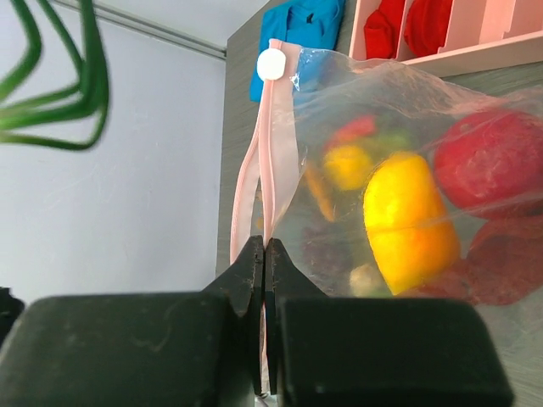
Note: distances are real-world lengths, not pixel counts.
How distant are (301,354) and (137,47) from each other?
39.50 inches

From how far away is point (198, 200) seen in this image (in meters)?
0.965

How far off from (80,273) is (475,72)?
872 mm

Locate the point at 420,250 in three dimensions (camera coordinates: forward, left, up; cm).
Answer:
(25.5, -11.4, -3.7)

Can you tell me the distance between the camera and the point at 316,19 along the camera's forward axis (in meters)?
0.579

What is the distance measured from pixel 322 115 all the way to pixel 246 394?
0.541ft

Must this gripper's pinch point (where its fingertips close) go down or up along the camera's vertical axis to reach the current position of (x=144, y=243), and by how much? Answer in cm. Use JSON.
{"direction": "down", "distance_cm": 8.9}

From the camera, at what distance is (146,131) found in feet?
2.889

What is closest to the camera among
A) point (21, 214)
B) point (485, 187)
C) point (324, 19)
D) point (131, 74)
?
point (485, 187)

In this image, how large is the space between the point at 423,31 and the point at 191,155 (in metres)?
0.712

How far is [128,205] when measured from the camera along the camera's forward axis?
0.855 meters

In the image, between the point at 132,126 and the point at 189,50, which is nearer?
the point at 132,126

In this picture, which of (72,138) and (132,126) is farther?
(132,126)

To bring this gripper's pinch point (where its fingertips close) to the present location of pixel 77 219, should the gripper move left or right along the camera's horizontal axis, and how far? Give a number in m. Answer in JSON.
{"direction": "left", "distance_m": 0.465}

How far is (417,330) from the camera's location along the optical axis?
1.29 inches

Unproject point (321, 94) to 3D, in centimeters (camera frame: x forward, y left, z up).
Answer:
(20.0, -3.0, 6.6)

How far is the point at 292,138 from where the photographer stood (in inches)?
6.31

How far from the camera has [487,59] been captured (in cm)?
33.4

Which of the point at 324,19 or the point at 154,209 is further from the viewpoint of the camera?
the point at 154,209

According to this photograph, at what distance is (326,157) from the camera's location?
0.212 meters

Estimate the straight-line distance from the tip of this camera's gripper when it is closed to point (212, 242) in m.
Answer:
0.861

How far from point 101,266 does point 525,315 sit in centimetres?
83.8

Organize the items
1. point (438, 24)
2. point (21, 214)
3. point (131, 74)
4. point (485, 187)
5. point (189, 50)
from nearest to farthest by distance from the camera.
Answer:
1. point (485, 187)
2. point (438, 24)
3. point (21, 214)
4. point (131, 74)
5. point (189, 50)

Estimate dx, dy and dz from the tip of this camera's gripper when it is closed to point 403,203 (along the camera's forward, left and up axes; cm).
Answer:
(9.9, -10.1, 1.8)

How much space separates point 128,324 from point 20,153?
35.09 inches

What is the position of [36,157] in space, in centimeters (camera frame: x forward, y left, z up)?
(74.5, 53.5, 10.4)

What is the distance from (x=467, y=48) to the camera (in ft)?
1.026
